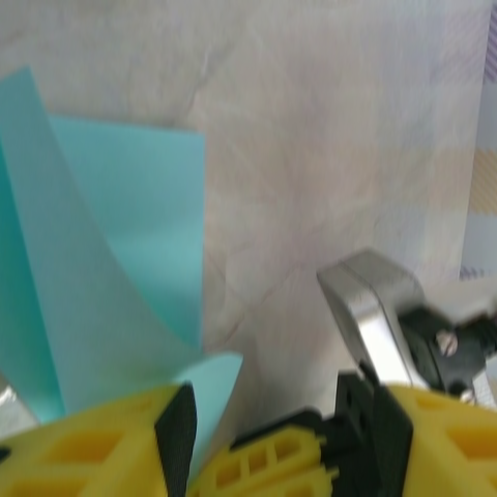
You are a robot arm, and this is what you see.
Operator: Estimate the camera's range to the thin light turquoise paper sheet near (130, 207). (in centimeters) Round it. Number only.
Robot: 11
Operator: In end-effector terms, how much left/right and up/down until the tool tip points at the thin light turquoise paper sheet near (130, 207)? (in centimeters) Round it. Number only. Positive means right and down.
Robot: (-4, -3)
